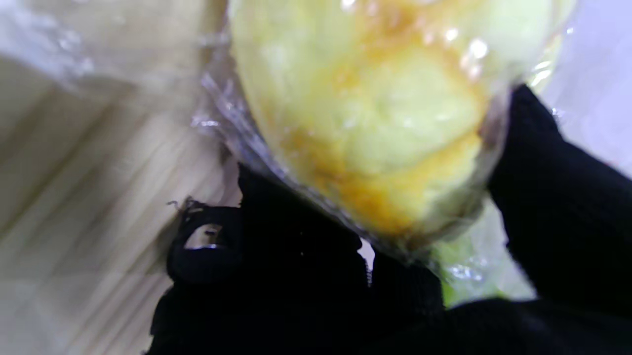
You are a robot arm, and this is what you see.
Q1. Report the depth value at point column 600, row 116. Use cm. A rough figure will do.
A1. 26

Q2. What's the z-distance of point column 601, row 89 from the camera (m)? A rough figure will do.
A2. 0.26

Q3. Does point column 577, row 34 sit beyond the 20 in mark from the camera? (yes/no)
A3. no

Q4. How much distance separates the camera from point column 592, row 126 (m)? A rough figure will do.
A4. 0.26

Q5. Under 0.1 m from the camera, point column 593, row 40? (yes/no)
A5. no

